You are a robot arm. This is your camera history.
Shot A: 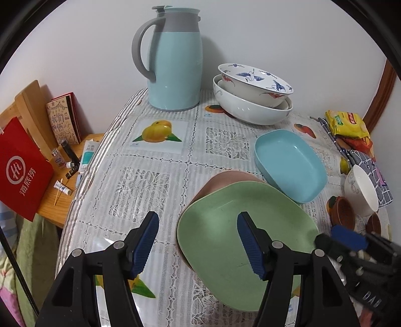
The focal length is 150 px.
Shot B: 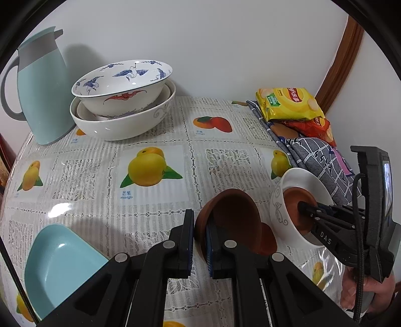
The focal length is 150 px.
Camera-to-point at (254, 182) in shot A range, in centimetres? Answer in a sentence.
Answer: The camera depth at the point at (254, 182) in shot A is 18.2 centimetres.
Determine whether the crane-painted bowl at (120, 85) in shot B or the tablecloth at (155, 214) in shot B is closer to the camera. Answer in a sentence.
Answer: When the crane-painted bowl at (120, 85) in shot B and the tablecloth at (155, 214) in shot B are compared by distance to the camera, the closer is the tablecloth.
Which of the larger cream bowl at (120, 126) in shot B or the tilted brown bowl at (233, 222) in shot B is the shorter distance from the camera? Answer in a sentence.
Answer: When the larger cream bowl at (120, 126) in shot B and the tilted brown bowl at (233, 222) in shot B are compared by distance to the camera, the closer is the tilted brown bowl.
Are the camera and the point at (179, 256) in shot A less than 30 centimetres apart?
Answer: Yes
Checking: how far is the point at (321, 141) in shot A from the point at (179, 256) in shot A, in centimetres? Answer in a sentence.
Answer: The estimated distance from the point at (179, 256) in shot A to the point at (321, 141) in shot A is 44.8 centimetres.
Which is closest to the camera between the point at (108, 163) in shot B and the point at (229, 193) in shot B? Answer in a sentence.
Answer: Of the point at (108, 163) in shot B and the point at (229, 193) in shot B, the camera is closer to the point at (229, 193) in shot B.
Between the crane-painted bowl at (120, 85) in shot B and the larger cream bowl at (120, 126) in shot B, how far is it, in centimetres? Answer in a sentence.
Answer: The larger cream bowl at (120, 126) in shot B and the crane-painted bowl at (120, 85) in shot B sit about 15.7 centimetres from each other.
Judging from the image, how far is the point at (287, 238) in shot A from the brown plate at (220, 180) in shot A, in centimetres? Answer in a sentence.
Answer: The 3D distance between the point at (287, 238) in shot A and the brown plate at (220, 180) in shot A comes to 11.6 centimetres.
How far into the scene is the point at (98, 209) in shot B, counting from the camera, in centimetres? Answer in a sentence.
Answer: The camera depth at the point at (98, 209) in shot B is 16.6 centimetres.
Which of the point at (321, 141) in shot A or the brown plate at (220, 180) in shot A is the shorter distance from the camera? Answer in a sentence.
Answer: Between the point at (321, 141) in shot A and the brown plate at (220, 180) in shot A, the one more in the foreground is the brown plate at (220, 180) in shot A.
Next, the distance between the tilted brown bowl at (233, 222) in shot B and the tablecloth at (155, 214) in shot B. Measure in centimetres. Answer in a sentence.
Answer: A string stretched from the tilted brown bowl at (233, 222) in shot B to the tablecloth at (155, 214) in shot B would measure 9.7 centimetres.
